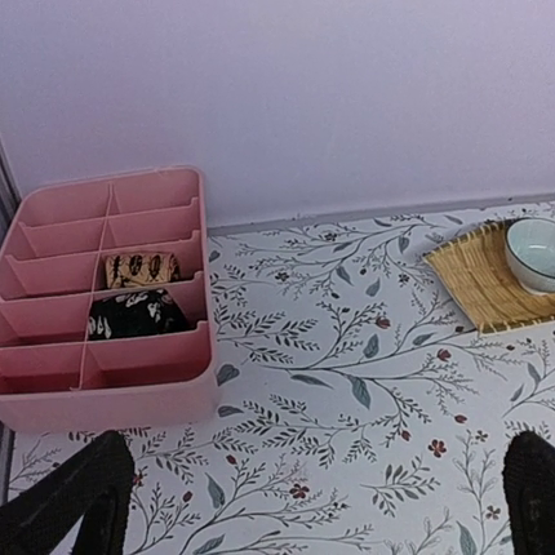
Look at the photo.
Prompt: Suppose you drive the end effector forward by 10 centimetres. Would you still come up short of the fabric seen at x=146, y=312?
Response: yes

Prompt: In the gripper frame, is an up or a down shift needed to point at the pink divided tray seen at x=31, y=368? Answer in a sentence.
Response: In the gripper's frame, the vertical direction toward the pink divided tray seen at x=31, y=368 is down.

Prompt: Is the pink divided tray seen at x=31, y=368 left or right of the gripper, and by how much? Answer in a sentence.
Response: Laterally, the pink divided tray seen at x=31, y=368 lies away from the gripper tips by 26.7 centimetres to the left.

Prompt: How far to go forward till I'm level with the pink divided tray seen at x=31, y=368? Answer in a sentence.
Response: Only counting the approach direction, the pink divided tray seen at x=31, y=368 is forward of the fingertip plane by 19.3 centimetres.

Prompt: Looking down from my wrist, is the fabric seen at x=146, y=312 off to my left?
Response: yes

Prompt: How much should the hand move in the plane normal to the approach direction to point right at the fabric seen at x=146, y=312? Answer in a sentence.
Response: The alignment correction needed for the fabric seen at x=146, y=312 in the end effector's frame is 15.0 centimetres to the left and 12.7 centimetres down.

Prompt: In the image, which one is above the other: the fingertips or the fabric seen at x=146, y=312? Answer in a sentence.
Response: The fabric seen at x=146, y=312 appears above the fingertips in the image.

